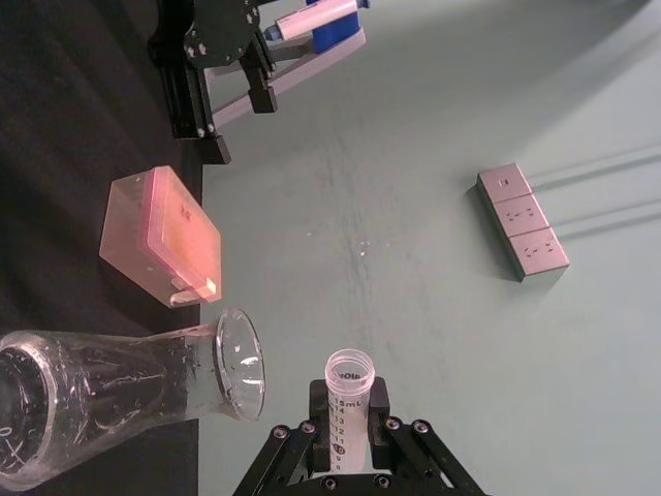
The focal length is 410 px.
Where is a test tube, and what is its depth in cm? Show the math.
Position in the image: (349, 367)
Edge pixels: (329, 410), (368, 410)
Size in the image = 368 − 329 = 39 px
Real size ≈ 1.4 cm
Depth = focal length × real size / size in the image = 410 × 1.4 / 39 = 14.7 cm
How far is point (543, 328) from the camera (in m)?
0.736
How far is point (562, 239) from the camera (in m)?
0.809
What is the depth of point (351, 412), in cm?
14.6
